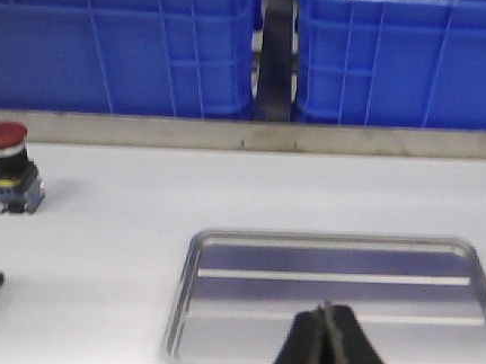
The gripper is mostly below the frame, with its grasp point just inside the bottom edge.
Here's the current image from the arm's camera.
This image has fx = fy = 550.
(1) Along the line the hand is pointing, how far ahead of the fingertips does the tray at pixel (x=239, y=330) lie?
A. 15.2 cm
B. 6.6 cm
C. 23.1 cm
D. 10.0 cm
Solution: C
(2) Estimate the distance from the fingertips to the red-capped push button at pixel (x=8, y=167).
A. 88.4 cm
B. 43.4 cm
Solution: B
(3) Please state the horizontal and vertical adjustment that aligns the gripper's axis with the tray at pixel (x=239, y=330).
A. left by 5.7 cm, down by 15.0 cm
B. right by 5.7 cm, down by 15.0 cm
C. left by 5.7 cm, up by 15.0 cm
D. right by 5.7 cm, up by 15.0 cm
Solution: A
